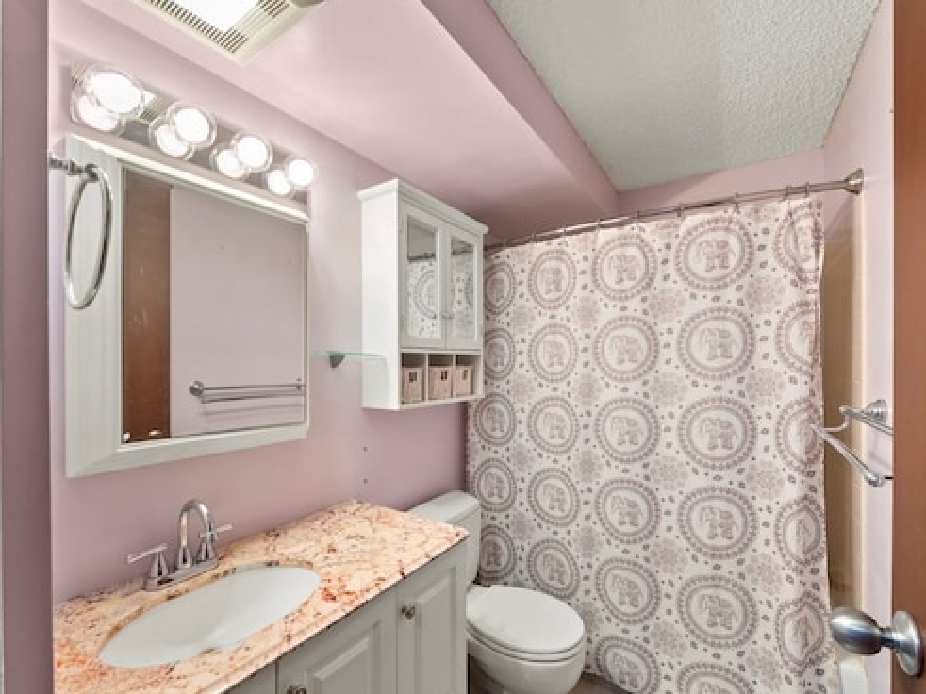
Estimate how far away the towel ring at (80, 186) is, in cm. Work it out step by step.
Opposite edges: (67, 159), (86, 309)
Real span ~ 30.6 cm
Apparent span = sqrt((86 - 67)**2 + (309 - 159)**2) = 151 px
Focal length ~ 420 px
Distance from the camera = focal length * real span / apparent span = 420 * 30.6 / 151 = 85.1 cm
